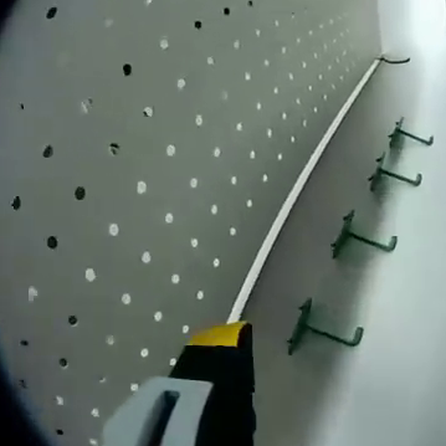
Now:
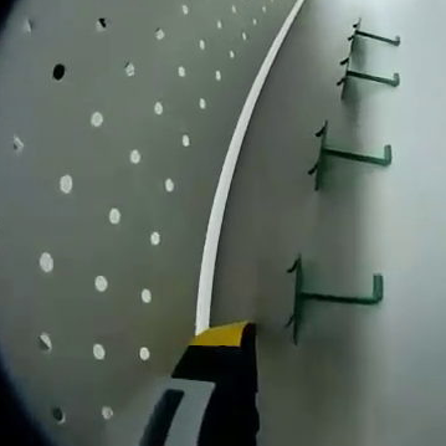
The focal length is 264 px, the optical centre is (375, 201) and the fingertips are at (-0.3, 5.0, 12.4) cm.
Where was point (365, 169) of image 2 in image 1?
[372, 253]
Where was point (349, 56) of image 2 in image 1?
[385, 153]
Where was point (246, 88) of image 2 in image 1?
[292, 179]
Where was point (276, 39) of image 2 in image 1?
[331, 124]
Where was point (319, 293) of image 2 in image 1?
[317, 329]
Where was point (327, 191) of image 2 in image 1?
[341, 261]
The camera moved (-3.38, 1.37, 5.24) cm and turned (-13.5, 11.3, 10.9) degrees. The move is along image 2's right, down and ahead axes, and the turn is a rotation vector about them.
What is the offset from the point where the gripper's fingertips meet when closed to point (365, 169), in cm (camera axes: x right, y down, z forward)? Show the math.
Match in image 1: (372, 253)
Lens distortion: small
With the camera's turn undone = (372, 253) rotated by (13.5, -11.3, -10.9) degrees = (324, 195)
Shift in x = 324 - 365 = -41 px
Pixels from centre = 324 - 375 = -51 px
Depth = (focal length * move right - pixels from centre * move ahead) / shift = (264 * (-3.38) - (-51) * 5.24) / (-41) = (-892.32 - (-267.24)) / (-41) = -625.08 / (-41) = 15.2 cm
Right of the camera = (x - centre x) * depth / focal length = (365 - 375) * 15.2 / 264 = -0.6 cm
Down from the camera = (y - centre y) * depth / focal length = (169 - 201) * 15.2 / 264 = -1.8 cm
Offset = (right, down, depth) - fingertips = (-0.6, -1.8, 15.2) - (-0.3, 5.0, 12.4) = (-0.3, -6.8, 2.8) cm
If I closed now, would that point be between the fingertips? no
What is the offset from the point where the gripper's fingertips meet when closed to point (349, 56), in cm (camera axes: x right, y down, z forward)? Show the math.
Match in image 1: (385, 153)
Lens distortion: too large to triangulate
Estimated depth ~ 20.3 cm
Right of the camera ~ -2.2 cm
Down from the camera ~ -12.6 cm
Offset = (right, down, depth) - fingertips = (-2.2, -12.6, 20.3) - (-0.3, 5.0, 12.4) = (-1.9, -17.6, 7.9) cm
If I closed now, would that point be between the fingertips? no
